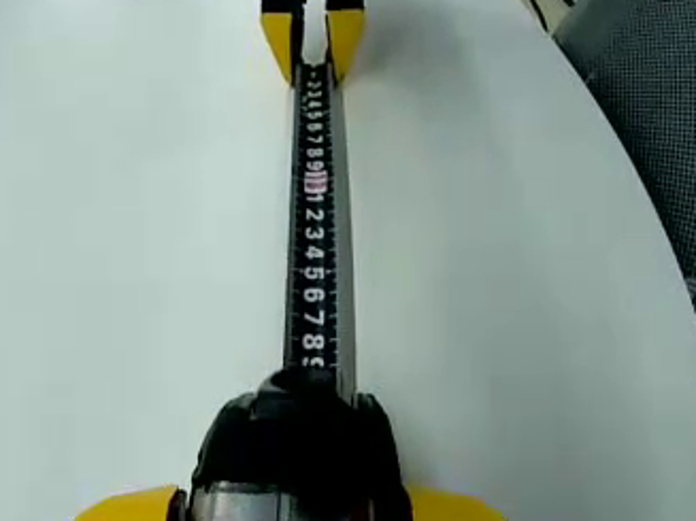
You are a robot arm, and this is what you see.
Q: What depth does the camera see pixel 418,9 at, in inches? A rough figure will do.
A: about 14 in
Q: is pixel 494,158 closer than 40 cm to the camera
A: yes
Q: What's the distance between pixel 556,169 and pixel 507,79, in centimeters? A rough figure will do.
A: about 9 cm
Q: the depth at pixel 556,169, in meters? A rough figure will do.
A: about 0.24 m
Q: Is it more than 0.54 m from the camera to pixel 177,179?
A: no
